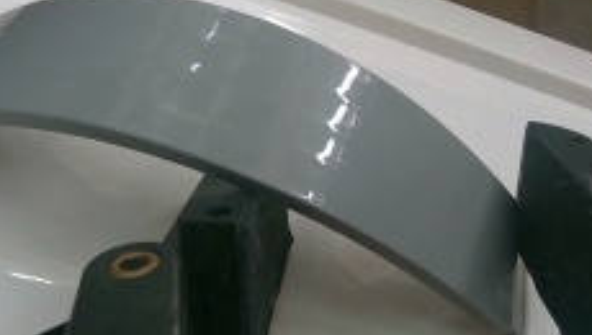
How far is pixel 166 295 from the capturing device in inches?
2.52

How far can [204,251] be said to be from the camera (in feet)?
0.24

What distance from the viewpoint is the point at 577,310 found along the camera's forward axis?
7.9cm

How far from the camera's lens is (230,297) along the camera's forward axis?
0.07 m

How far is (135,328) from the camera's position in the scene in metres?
0.06

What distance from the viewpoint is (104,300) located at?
64mm

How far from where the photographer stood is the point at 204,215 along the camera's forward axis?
0.07m
